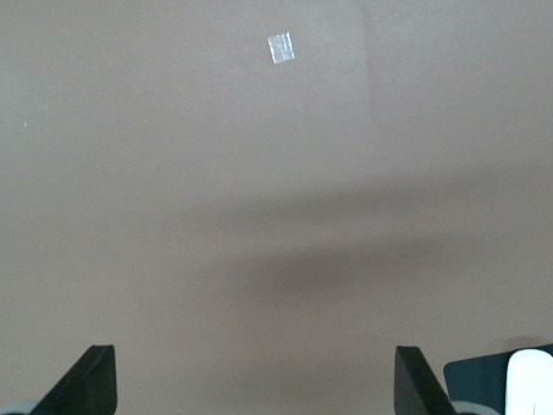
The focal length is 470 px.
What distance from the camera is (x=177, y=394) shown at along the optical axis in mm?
639

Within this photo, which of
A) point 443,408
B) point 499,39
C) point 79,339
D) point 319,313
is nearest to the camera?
point 443,408

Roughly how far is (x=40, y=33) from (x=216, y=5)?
216mm

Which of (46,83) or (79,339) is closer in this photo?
(46,83)

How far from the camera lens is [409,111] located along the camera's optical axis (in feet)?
1.705

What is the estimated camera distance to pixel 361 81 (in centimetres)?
51.9

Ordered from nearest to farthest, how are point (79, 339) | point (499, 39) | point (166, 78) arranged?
1. point (499, 39)
2. point (166, 78)
3. point (79, 339)

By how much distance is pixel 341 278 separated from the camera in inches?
22.61

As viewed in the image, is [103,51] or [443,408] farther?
[103,51]

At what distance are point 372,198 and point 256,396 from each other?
11.74 inches

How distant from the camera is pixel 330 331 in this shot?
59.1 centimetres

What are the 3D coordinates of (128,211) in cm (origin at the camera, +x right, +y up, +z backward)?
(-18.2, -0.5, -58.9)

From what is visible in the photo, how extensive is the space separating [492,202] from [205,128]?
0.340m

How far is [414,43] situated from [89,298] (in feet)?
1.660

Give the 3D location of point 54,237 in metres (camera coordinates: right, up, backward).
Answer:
(-0.283, -0.037, -0.610)

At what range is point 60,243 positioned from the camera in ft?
2.004

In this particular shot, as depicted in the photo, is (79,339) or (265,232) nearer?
(265,232)

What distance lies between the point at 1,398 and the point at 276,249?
17.67 inches

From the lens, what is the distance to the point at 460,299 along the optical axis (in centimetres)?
56.2

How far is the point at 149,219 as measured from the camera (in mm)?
588

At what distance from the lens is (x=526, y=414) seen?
1.850 ft

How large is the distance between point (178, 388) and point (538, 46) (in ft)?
1.959

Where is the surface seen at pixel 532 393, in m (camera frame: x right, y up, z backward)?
(0.301, -0.218, -0.559)
